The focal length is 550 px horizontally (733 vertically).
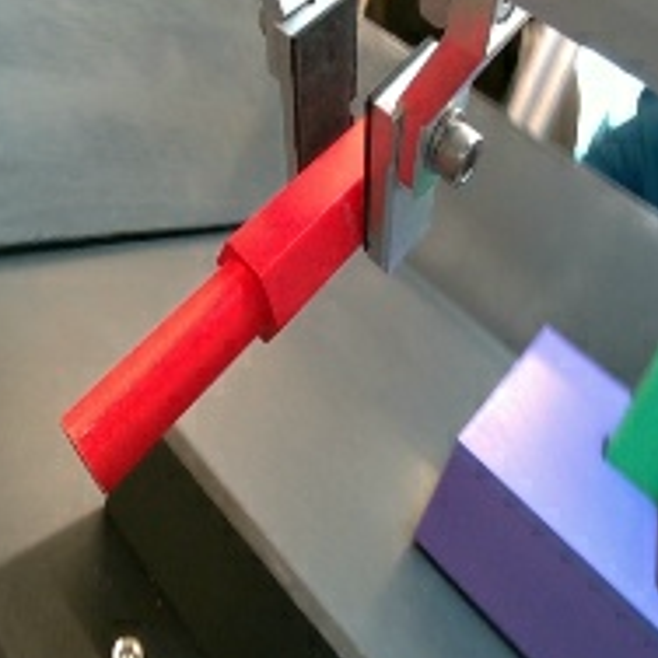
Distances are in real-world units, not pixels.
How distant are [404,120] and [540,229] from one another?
46.7cm

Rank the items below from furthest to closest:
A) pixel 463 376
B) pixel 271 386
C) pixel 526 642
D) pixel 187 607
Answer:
pixel 463 376 > pixel 271 386 > pixel 526 642 > pixel 187 607

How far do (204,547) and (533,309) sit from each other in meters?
0.437

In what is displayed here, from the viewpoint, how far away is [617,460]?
0.319m

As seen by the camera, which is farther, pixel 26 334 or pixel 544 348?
pixel 544 348

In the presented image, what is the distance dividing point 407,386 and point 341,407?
77 millimetres

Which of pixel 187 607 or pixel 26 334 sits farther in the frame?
pixel 26 334

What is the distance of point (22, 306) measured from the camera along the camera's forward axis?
0.279 metres

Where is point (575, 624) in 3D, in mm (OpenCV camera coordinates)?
(111, 100, 246)

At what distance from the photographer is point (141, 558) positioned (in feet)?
0.660

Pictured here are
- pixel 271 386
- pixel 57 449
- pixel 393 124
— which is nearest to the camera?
pixel 393 124

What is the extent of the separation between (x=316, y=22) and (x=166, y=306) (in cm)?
23.4

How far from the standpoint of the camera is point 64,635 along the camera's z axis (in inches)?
6.77

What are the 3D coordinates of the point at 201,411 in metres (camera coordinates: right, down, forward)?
(-0.067, 0.032, 0.286)

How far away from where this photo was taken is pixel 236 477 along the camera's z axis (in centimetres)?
26.3

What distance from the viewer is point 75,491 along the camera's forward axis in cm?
21.8

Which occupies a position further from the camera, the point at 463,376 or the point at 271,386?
the point at 463,376

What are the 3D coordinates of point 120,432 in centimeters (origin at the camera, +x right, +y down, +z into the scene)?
(-4.1, 1.5, 10.8)

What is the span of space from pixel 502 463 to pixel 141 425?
0.657ft

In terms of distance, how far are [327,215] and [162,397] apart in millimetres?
49

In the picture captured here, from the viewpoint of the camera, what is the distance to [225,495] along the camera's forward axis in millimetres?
181

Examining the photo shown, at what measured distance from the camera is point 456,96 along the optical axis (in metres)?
0.115

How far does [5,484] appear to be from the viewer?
0.207m
